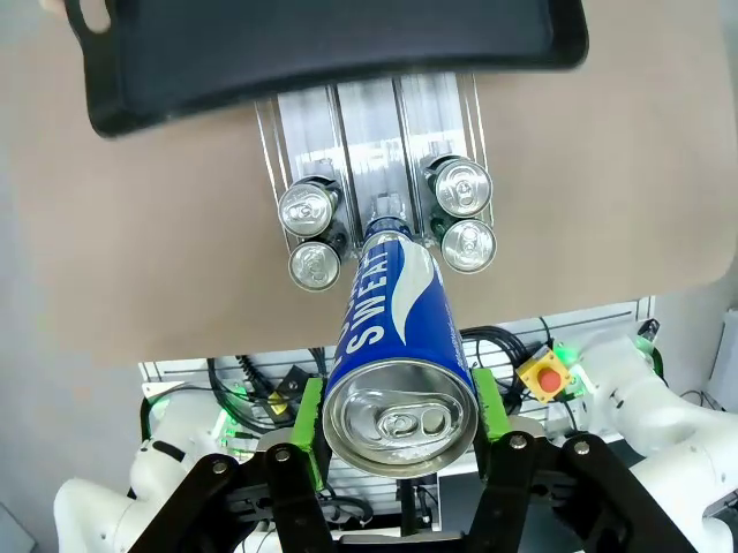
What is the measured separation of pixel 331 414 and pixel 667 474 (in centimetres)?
51.1

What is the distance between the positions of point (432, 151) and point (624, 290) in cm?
34.6

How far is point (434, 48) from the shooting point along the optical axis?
15.22 inches

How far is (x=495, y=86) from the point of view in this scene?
1.500ft

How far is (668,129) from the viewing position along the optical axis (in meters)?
0.455

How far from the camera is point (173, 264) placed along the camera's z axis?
54.7cm

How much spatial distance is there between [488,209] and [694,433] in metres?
0.430

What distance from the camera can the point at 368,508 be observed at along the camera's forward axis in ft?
2.760

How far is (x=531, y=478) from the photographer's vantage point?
88 mm

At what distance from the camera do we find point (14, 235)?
4.926 ft

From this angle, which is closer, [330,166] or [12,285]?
[330,166]

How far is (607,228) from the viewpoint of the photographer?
0.506 metres

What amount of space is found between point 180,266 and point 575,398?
2.345 feet

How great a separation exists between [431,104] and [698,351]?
1928 millimetres

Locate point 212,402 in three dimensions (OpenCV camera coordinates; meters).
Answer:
(-0.303, 0.238, 0.755)

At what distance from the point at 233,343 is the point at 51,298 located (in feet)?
1.168

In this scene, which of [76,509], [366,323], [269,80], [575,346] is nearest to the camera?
[366,323]

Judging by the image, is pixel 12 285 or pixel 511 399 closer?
pixel 511 399

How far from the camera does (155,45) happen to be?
0.379 metres

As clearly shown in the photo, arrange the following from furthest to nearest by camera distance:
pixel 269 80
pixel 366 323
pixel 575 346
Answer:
pixel 575 346 → pixel 269 80 → pixel 366 323

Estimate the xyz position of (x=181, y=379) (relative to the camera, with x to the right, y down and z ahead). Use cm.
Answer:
(-37.5, 19.9, 77.0)

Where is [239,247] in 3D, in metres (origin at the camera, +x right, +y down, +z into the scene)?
(-0.170, -0.045, 0.535)
